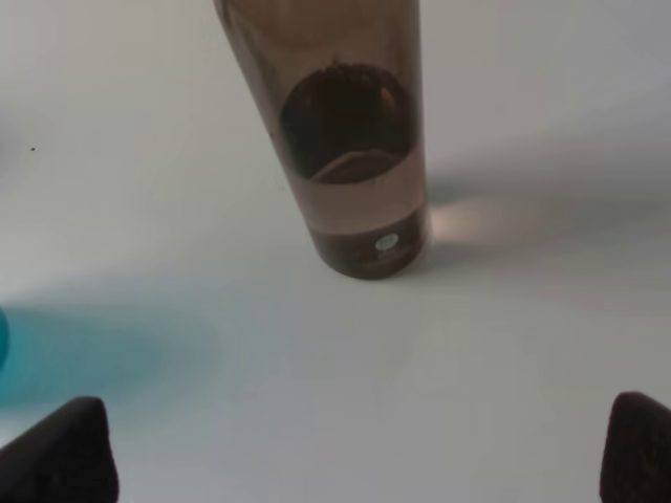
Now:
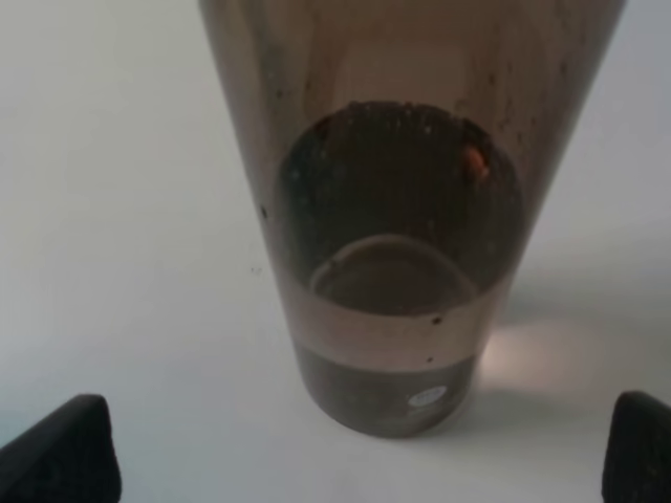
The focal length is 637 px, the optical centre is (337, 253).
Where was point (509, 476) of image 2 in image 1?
[452, 293]
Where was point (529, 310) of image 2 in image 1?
[466, 191]
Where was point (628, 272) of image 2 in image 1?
[535, 158]
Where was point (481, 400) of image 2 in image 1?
[434, 252]
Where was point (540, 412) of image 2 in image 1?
[473, 254]
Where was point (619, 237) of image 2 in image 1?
[530, 135]
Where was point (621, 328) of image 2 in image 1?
[528, 195]
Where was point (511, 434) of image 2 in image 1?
[453, 269]
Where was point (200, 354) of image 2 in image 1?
[250, 244]
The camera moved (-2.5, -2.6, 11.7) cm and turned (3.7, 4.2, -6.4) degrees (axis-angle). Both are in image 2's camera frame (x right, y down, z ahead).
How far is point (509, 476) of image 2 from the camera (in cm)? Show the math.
Match in image 1: (452, 293)
Lens distortion: small
With the camera's turn undone = (452, 293) rotated by (-3.7, -4.2, 6.4) degrees = (398, 344)
Parallax in y = 344 − 476 = -132 px
Pixels from centre = 344 − 253 = 91 px
Depth = (focal length × move down − pixels from centre × move ahead) ÷ parallax = (637 × (-2.6) − 91 × 11.7) ÷ (-132) = (-1656.2 − 1064.7) ÷ (-132) = -2720.9 ÷ (-132) = 20.6 cm
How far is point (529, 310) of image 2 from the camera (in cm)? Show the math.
Match in image 1: (466, 191)
Lens distortion: small
With the camera's turn undone = (466, 191) rotated by (-3.7, -4.2, 6.4) degrees = (421, 245)
Parallax in x = 421 − 529 = -108 px
Pixels from centre = 421 − 337 = 84 px
Depth = (focal length × move right − pixels from centre × move ahead) ÷ parallax = (637 × (-2.5) − 84 × 11.7) ÷ (-108) = (-1592.5 − 982.8) ÷ (-108) = -2575.3 ÷ (-108) = 23.8 cm
